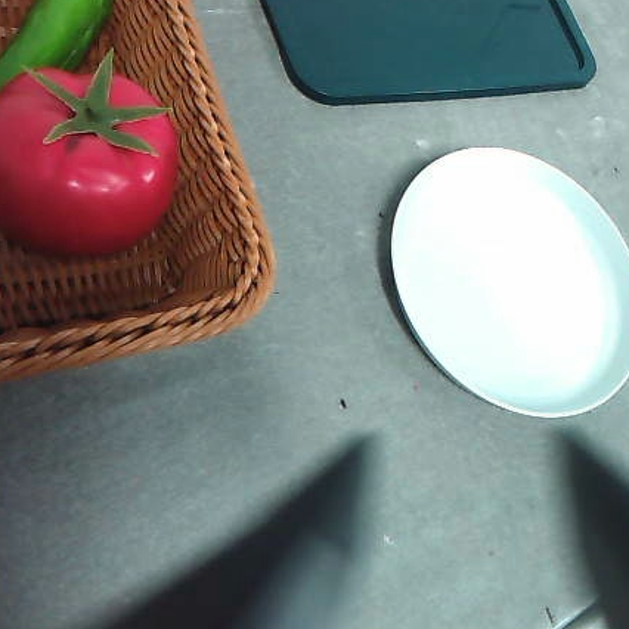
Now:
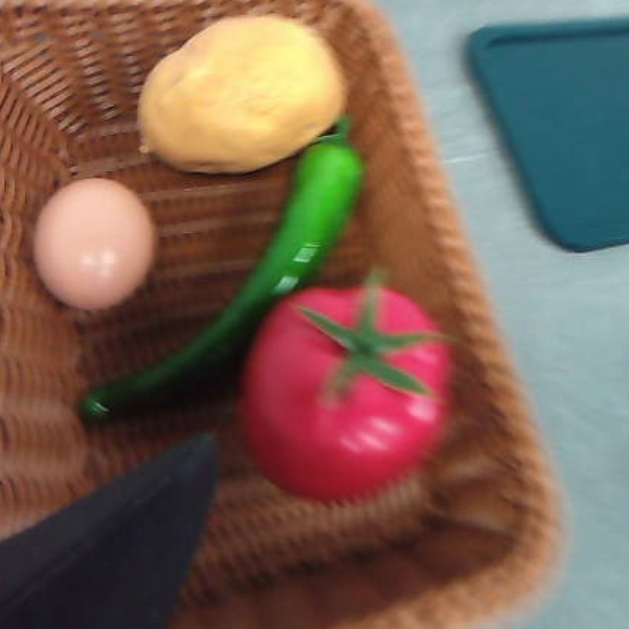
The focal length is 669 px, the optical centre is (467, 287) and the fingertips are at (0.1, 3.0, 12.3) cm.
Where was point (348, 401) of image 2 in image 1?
[74, 152]
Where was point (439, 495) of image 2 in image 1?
[178, 274]
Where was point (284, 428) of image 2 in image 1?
[9, 168]
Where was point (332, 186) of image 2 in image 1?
out of view
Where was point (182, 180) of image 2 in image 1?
out of view
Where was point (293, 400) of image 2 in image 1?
[20, 147]
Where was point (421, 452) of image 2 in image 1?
[157, 227]
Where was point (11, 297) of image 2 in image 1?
out of view
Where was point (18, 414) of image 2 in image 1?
out of view
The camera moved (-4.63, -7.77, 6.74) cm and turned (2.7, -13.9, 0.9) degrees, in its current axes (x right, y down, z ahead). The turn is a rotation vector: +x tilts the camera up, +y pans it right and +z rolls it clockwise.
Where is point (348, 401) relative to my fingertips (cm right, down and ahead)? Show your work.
In image 1: (74, 152)
Lens distortion: small
Without the rotation = (74, 152) rotated by (-2.7, 13.9, -0.9) degrees = (269, 201)
Disparity in y = 201 - 401 = -200 px
Pixels from centre = 201 - 287 = -86 px
Depth = (focal length × move down - pixels from centre × move ahead) / disparity = (669 × (-7.77) - (-86) × 6.74) / (-200) = (-5198.13 - (-579.64)) / (-200) = -4618.49 / (-200) = 23.1 cm
Right of the camera = (x - centre x) × depth / focal length = (348 - 467) × 23.1 / 669 = -4.1 cm
Down from the camera = (y - centre y) × depth / focal length = (401 - 287) × 23.1 / 669 = 3.9 cm
Offset = (right, down, depth) - fingertips = (-4.1, 3.9, 23.1) - (0.1, 3.0, 12.3) = (-4.2, 0.9, 10.8) cm
Between the fingers? no
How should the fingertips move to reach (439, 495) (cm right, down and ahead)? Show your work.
In image 1: (178, 274)
Lens distortion: small
Without the rotation = (178, 274) rotated by (-2.7, 13.9, -0.9) degrees = (356, 308)
Disparity in y = 308 - 495 = -187 px
Pixels from centre = 308 - 287 = 21 px
Depth = (focal length × move down - pixels from centre × move ahead) / disparity = (669 × (-7.77) - 21 × 6.74) / (-187) = (-5198.13 - 141.54) / (-187) = -5339.67 / (-187) = 28.6 cm
Right of the camera = (x - centre x) × depth / focal length = (439 - 467) × 28.6 / 669 = -1.2 cm
Down from the camera = (y - centre y) × depth / focal length = (495 - 287) × 28.6 / 669 = 8.9 cm
Offset = (right, down, depth) - fingertips = (-1.2, 8.9, 28.6) - (0.1, 3.0, 12.3) = (-1.3, 5.9, 16.3) cm
Between the fingers? no
